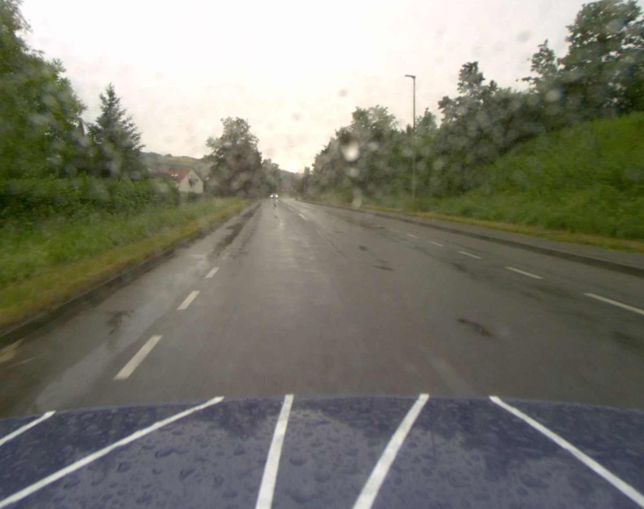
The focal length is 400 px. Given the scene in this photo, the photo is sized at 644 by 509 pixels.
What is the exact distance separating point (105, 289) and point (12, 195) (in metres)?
7.37

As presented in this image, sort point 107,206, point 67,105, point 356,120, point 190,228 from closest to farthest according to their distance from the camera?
point 190,228 → point 107,206 → point 67,105 → point 356,120

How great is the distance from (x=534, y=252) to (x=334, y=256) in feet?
14.8

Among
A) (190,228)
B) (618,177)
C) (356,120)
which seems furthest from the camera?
(356,120)

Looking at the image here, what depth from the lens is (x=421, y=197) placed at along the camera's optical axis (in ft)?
87.5

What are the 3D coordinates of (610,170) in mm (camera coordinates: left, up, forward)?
(-8935, 2694, 13017)

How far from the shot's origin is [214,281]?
7632mm

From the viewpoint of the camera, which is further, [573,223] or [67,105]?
[67,105]

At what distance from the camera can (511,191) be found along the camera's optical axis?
60.8 ft

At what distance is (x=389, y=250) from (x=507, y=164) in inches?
553

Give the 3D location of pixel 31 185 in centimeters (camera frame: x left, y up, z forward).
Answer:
(912, 213, 1162)

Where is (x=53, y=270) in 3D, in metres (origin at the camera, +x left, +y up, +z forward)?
(4.72, -0.28, 6.74)

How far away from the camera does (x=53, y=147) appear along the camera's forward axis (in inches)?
698

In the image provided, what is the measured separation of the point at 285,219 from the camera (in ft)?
75.8

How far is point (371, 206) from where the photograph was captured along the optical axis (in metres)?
33.1

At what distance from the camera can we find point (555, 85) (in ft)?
74.7

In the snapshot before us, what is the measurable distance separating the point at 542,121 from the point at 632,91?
4683mm

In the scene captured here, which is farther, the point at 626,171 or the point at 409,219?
the point at 409,219

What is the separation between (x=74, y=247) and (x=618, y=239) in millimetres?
12181

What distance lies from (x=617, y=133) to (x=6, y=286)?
69.7 feet

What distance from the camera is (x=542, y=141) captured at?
21.4 m

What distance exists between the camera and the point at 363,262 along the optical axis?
9.29 m

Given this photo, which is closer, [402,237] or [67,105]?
[402,237]
